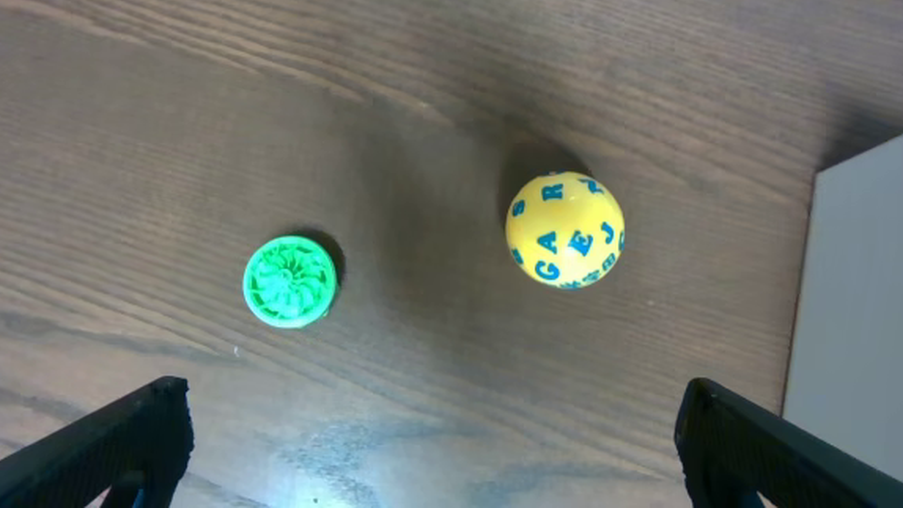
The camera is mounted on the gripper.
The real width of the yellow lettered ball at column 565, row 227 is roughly 6.2 cm.
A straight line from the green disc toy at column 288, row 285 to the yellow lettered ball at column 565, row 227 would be 15.4 cm long.
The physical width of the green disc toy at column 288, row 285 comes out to 5.2 cm.
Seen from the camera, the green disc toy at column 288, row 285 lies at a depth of 28.6 cm.
